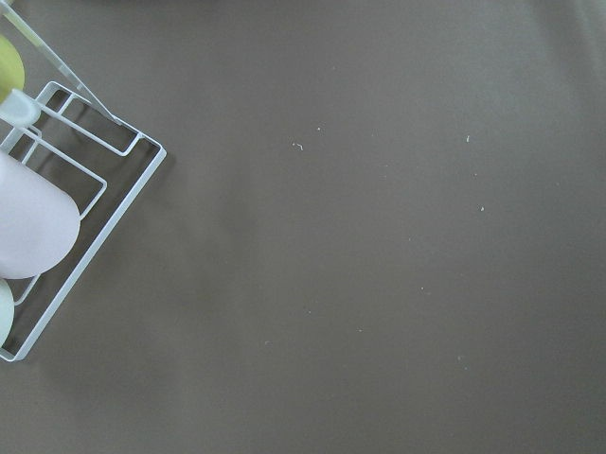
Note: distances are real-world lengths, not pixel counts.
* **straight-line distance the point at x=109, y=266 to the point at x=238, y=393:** 6.4 inches
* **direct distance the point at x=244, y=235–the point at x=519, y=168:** 10.6 inches
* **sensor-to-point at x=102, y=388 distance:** 14.8 inches
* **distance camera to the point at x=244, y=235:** 15.9 inches
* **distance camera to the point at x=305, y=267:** 15.8 inches
